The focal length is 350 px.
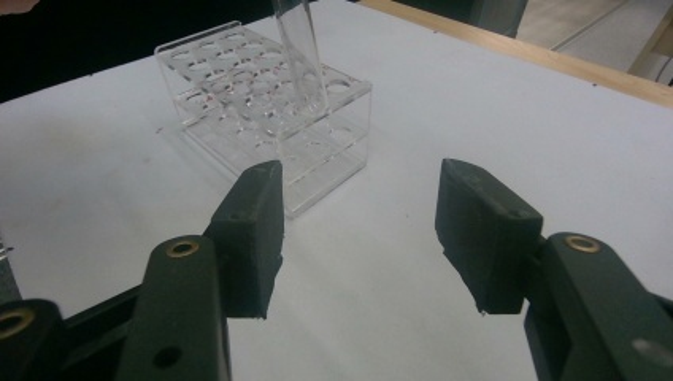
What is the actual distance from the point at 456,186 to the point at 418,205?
162 millimetres

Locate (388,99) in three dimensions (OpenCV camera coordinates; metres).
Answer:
(0.052, -0.091, 0.346)

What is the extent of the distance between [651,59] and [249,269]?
1.658 m

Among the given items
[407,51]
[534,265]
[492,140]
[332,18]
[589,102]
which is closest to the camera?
[534,265]

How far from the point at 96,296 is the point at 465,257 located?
0.703 feet

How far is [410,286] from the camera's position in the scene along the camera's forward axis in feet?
0.673

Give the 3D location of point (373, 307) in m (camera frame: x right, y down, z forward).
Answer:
(0.021, 0.067, 0.196)

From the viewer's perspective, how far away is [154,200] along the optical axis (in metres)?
0.255

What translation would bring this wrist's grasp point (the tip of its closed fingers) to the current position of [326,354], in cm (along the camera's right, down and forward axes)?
(-1.4, 7.9, 6.6)

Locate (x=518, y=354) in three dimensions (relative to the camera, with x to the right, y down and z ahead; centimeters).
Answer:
(9.4, 8.5, 17.7)

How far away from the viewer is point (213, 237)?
2.92 inches

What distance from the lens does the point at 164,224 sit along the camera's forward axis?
9.41 inches

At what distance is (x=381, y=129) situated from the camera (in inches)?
12.28

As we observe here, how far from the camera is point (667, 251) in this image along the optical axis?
219 millimetres

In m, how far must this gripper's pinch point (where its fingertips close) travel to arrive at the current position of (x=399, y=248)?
0.120

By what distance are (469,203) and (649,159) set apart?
11.73 inches

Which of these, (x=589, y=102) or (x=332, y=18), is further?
(x=332, y=18)

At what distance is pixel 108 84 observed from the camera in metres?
0.370

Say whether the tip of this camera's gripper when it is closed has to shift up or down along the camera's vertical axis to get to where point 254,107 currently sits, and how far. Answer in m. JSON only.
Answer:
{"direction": "up", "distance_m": 0.059}

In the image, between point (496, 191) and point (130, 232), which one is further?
point (130, 232)

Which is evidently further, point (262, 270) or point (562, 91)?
point (562, 91)

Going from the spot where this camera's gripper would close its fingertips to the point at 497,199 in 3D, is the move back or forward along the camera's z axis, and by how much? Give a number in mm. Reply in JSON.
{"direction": "back", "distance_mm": 33}

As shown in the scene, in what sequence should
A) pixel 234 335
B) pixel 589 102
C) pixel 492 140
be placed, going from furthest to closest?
pixel 589 102 > pixel 492 140 > pixel 234 335

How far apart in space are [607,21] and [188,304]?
3013mm

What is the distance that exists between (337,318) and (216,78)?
0.178 metres

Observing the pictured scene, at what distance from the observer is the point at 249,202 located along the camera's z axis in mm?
80

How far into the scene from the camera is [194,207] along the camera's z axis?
249 millimetres
